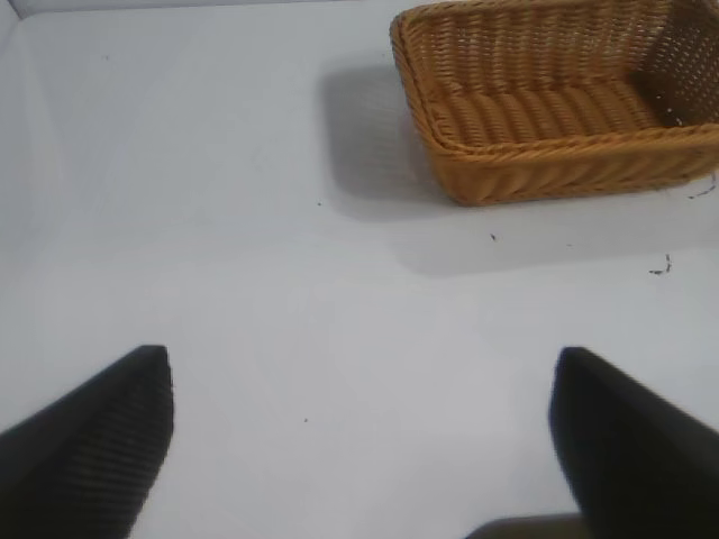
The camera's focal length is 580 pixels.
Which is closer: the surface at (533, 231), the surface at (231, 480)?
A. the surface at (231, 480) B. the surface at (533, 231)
A. the surface at (231, 480)
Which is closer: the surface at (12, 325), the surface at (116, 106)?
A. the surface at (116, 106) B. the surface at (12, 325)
B. the surface at (12, 325)
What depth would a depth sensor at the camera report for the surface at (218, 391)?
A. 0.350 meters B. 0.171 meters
A. 0.350 meters
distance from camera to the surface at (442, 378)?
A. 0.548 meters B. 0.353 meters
B. 0.353 meters
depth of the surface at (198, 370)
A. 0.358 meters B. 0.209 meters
A. 0.358 meters
